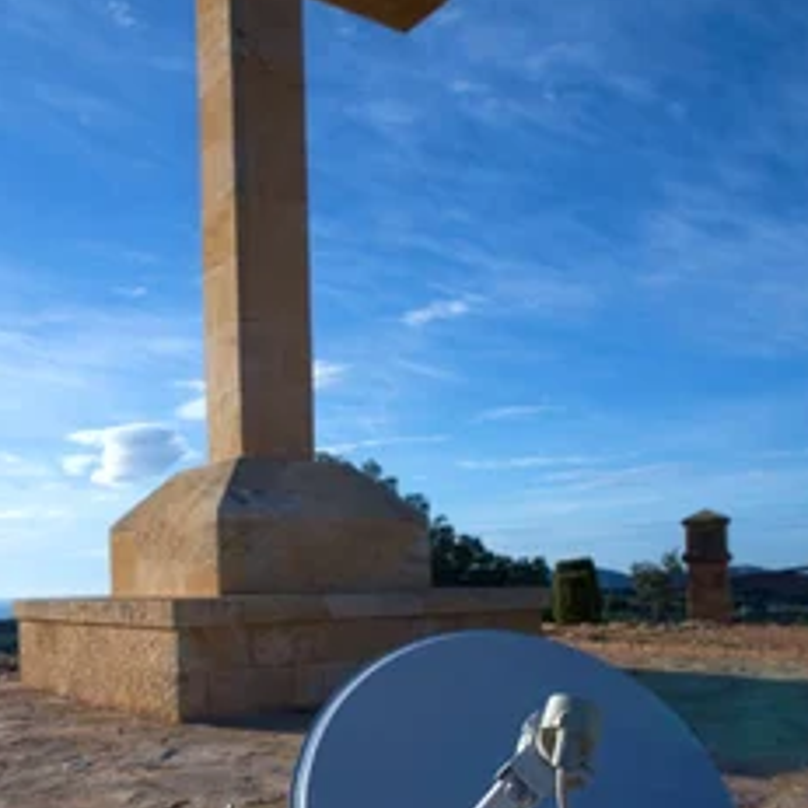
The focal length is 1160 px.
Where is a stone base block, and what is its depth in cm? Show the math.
Position in the image: (239, 645)
Endpoints: (22, 666), (540, 617)
Apparent span = √((540 - 22)² + (666 - 617)²) = 520 px
Real span ≈ 219.8 cm
Distance from the camera = focal length · real span / apparent span = 1160 · 219.8 / 520 = 490.3 cm
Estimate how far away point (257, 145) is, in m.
5.064
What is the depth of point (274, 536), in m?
4.869
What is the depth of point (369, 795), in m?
2.068
